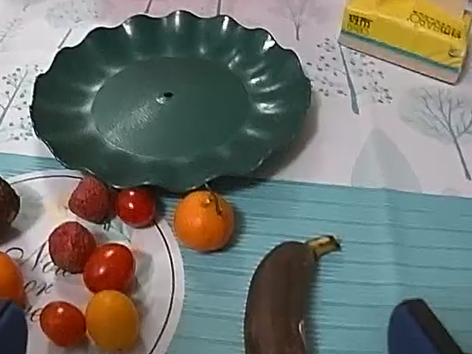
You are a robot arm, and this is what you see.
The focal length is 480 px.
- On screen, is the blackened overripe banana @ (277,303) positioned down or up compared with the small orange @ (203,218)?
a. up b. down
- b.
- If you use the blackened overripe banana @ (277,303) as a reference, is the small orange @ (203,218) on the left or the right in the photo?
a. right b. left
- b.
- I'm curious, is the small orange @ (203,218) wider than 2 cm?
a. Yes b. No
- a.
